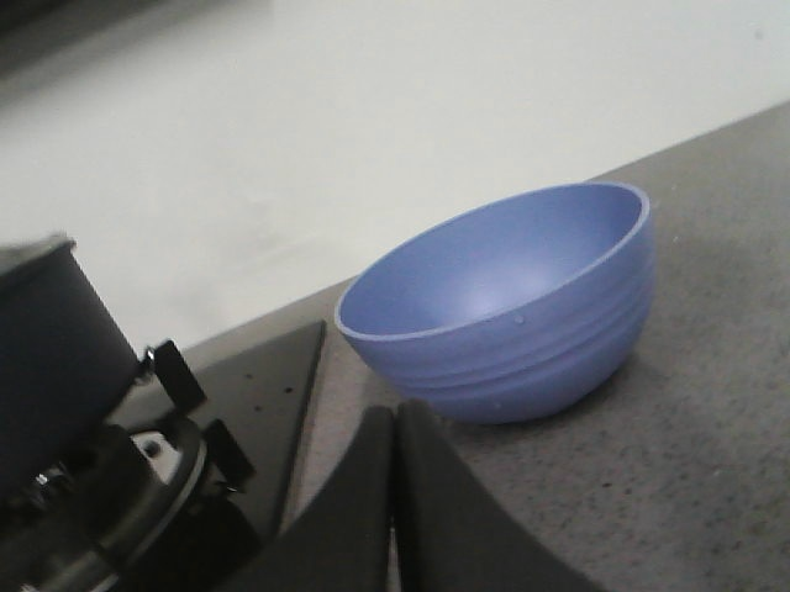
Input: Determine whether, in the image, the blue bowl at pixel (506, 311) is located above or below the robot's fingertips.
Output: above
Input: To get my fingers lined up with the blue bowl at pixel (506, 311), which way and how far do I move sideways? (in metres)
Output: right 0.038 metres
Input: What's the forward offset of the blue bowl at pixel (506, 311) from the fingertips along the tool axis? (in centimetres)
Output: 9.3 centimetres
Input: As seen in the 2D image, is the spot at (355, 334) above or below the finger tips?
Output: above
